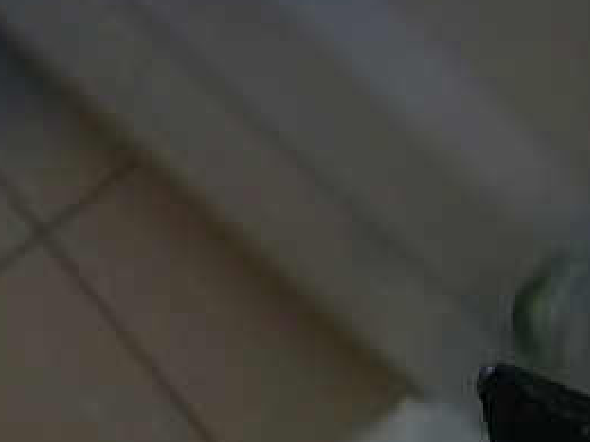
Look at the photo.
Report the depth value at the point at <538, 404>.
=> ~10.0 centimeters
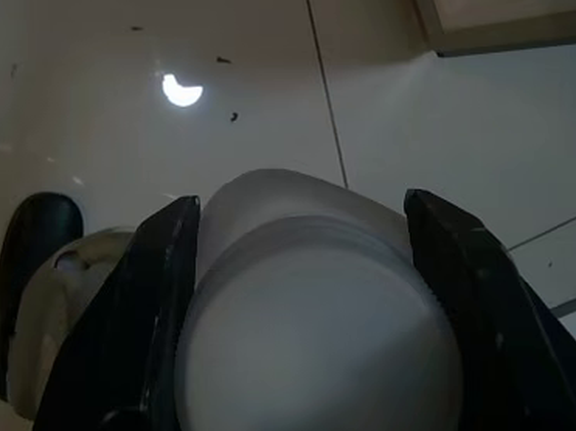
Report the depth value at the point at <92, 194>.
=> ~62.8 centimeters
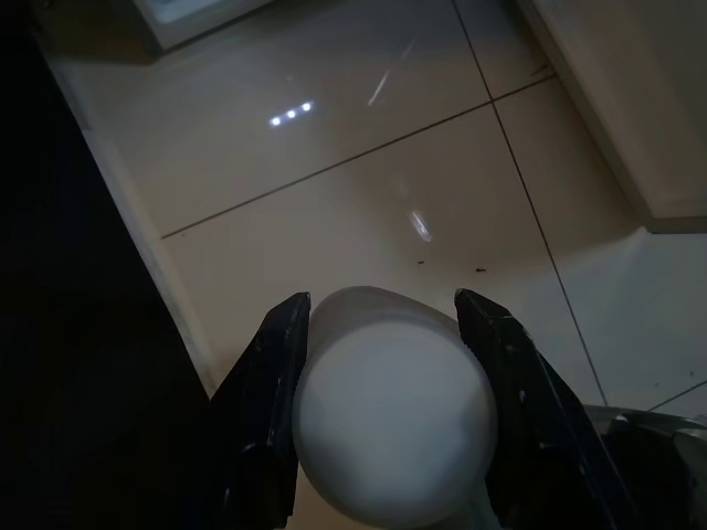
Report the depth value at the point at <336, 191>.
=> ~68.4 centimeters
